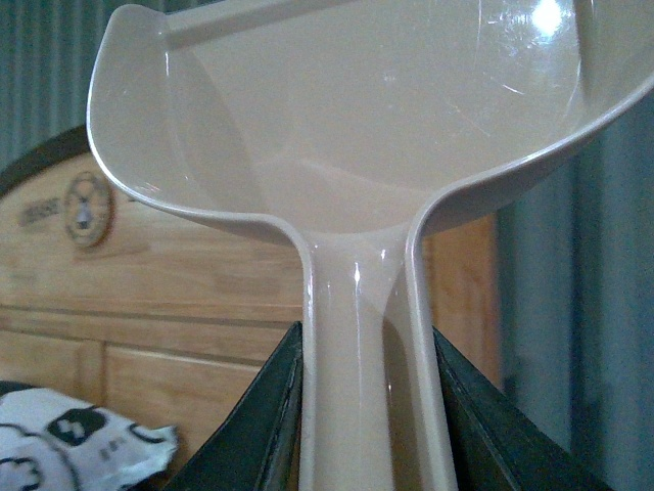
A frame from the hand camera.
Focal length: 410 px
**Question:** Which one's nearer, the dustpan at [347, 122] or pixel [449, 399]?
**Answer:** pixel [449, 399]

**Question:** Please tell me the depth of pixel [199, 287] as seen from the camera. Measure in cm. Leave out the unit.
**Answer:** 59.2

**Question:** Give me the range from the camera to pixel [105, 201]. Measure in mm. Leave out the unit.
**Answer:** 721

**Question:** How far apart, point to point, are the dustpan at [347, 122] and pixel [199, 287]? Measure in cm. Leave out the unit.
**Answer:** 45.8

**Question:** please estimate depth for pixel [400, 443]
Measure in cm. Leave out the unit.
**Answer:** 8.2

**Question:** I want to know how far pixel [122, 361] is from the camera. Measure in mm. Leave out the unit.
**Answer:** 662

